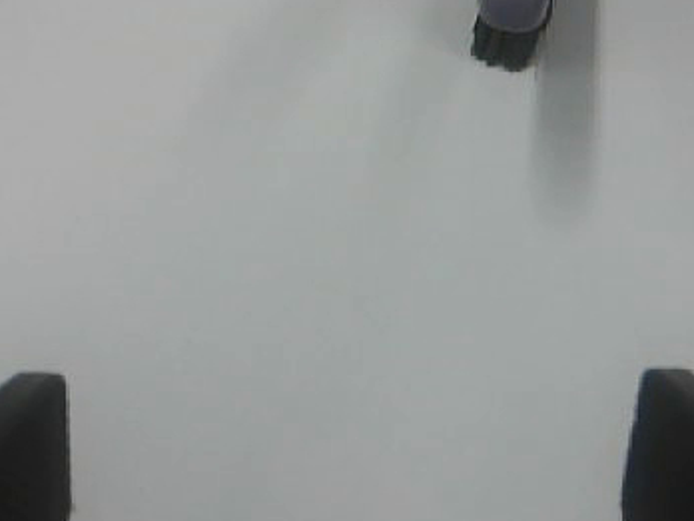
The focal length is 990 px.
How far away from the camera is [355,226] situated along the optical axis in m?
0.473

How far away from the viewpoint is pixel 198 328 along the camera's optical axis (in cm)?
43.4

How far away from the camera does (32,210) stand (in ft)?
1.554

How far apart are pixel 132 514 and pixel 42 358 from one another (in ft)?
0.269

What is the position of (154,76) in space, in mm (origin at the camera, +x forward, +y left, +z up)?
(541, 106, 101)

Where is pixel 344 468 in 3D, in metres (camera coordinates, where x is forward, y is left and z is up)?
(0.395, 0.001, -0.080)

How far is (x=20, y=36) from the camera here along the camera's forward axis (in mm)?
558

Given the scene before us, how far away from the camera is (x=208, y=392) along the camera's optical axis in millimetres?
415

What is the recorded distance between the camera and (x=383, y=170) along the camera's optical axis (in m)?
0.498

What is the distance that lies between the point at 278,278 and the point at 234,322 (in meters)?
0.030

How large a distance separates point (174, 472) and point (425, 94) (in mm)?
249

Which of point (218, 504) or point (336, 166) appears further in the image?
point (336, 166)

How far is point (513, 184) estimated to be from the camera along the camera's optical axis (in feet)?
1.621

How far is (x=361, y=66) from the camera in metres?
0.551

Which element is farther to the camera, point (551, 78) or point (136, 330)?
point (551, 78)

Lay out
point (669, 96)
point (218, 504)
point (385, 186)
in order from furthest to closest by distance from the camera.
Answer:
point (669, 96) → point (385, 186) → point (218, 504)

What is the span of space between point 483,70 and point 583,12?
87mm

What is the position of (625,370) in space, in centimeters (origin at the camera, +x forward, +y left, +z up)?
(42.6, -11.7, -4.6)

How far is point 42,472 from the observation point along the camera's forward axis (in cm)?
11.2

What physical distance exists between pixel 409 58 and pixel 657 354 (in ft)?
0.725

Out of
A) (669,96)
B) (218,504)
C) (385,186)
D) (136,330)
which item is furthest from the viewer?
(669,96)

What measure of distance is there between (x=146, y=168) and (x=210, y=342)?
111 millimetres

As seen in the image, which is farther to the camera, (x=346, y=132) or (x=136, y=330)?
(x=346, y=132)
